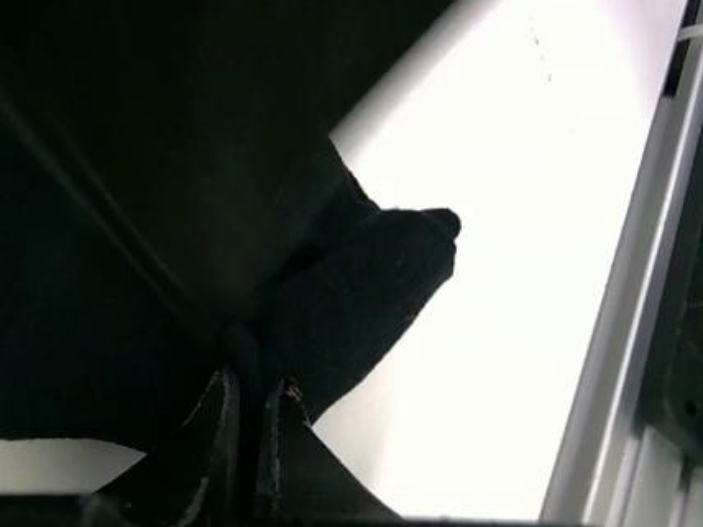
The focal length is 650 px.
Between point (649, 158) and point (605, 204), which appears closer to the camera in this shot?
point (605, 204)

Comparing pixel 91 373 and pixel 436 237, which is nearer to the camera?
pixel 91 373

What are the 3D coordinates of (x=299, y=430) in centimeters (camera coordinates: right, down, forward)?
(-0.9, 2.8, 10.5)

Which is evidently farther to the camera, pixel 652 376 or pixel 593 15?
pixel 593 15

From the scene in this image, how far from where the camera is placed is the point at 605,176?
269 mm

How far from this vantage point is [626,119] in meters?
0.289

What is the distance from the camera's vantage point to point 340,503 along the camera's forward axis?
7.6 centimetres

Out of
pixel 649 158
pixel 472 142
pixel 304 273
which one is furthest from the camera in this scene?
pixel 649 158

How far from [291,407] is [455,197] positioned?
0.397ft

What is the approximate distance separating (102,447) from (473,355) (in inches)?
4.58

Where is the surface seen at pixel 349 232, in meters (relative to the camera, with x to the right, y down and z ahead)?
(-0.001, -0.008, 0.174)

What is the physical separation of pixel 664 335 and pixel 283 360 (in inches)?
6.53

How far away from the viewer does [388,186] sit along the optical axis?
0.204m

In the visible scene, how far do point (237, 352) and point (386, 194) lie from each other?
80 millimetres

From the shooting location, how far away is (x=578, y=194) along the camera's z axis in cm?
25.6

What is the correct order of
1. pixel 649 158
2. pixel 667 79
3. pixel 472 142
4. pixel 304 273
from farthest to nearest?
pixel 667 79 → pixel 649 158 → pixel 472 142 → pixel 304 273

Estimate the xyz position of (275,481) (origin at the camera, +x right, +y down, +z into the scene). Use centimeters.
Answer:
(-1.0, 2.9, 8.3)

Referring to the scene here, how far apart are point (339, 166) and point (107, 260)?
2.76 inches

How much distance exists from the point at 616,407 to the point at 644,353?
29mm

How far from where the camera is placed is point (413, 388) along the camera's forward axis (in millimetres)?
188

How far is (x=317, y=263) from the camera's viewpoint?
0.163m

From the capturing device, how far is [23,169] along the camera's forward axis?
0.143 metres

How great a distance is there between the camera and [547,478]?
0.682 ft
